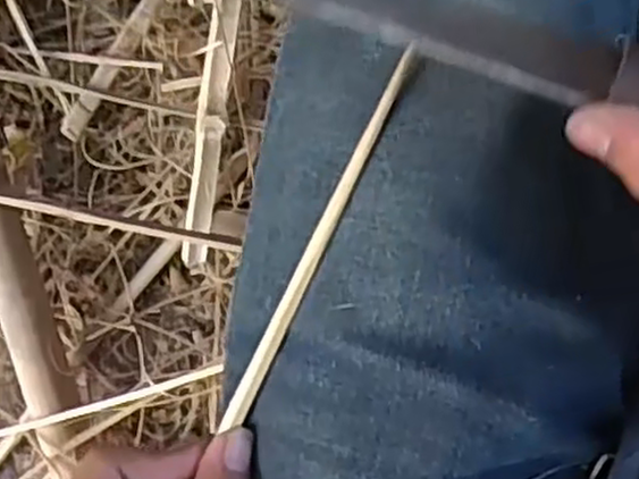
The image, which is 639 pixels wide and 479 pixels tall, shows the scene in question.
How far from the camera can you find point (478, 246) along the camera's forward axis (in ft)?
0.960

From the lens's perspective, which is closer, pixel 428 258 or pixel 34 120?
pixel 428 258

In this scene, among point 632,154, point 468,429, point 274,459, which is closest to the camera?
point 632,154

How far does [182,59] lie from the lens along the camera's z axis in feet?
1.981

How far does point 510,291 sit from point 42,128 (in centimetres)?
46.3

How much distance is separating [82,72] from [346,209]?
14.57 inches

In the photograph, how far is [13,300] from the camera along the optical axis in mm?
598

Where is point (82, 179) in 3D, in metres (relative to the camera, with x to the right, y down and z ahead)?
(-0.179, -0.045, 0.632)

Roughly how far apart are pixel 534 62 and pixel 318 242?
0.099m

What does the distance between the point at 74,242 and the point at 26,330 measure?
8.4 centimetres

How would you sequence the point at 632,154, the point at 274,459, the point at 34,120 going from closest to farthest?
the point at 632,154 < the point at 274,459 < the point at 34,120

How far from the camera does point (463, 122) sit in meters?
0.296

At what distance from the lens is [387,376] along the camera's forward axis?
0.293 metres

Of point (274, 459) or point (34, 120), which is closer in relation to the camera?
point (274, 459)

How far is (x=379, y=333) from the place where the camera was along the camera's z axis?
11.64 inches

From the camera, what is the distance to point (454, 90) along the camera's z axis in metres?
0.297

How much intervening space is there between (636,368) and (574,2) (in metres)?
0.145

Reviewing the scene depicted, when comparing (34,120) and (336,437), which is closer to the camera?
(336,437)

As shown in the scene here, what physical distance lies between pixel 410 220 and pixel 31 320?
393mm

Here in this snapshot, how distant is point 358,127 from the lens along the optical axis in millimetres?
305

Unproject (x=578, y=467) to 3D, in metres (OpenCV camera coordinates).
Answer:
(0.098, 0.086, 0.317)

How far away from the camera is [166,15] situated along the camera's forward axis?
0.595 meters

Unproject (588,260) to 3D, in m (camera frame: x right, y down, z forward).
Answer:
(0.105, 0.008, 0.328)
